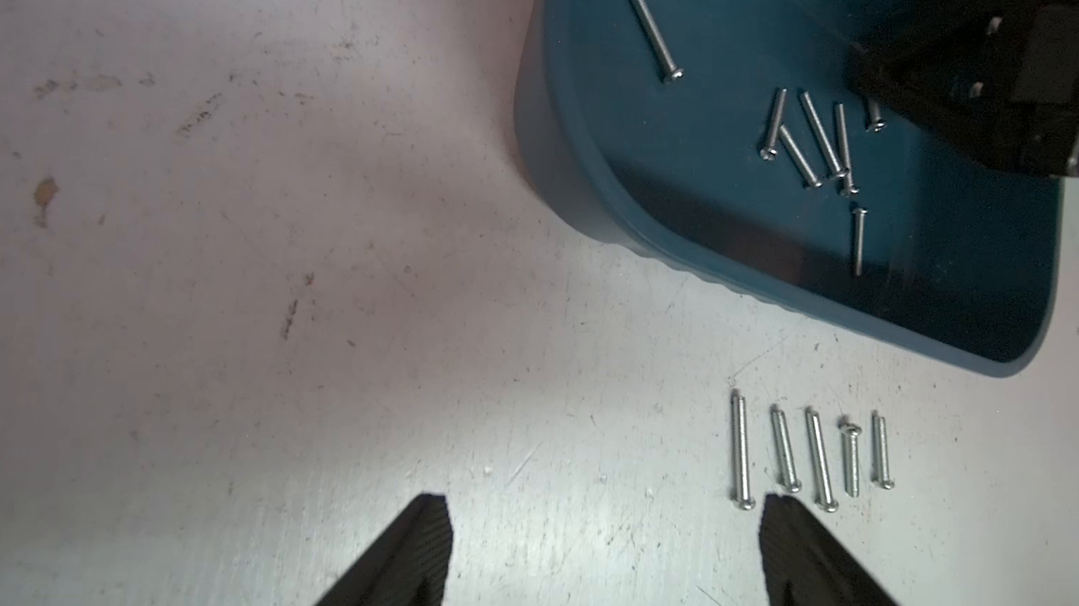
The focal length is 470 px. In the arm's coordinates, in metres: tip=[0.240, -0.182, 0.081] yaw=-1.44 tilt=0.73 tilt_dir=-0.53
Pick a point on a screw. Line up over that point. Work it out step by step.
Screw: at (672, 71)
Going straight down, the gripper lands at: (500, 436)
Offset right in the image ≈ 0.065 m
Offset up in the image ≈ 0.127 m
Image right, in the arm's axes = (cos(yaw), sin(yaw)) = (cos(-1.44), sin(-1.44)) = (0.130, -0.991)
Image up, in the arm's axes = (-sin(yaw), cos(yaw)) = (0.991, 0.130)
Move = offset right * image right + offset up * image up = 0.065 * (0.130, -0.991) + 0.127 * (0.991, 0.130) = (0.134, -0.048) m
Goal = tip + move = (0.240, -0.182) + (0.134, -0.048) = (0.374, -0.230) m
Length of the move = sqrt(0.134^2 + (-0.048)^2) = 0.142 m
Lined up before the move (within 0.02 m)? 0.142 >= 0.02, so no
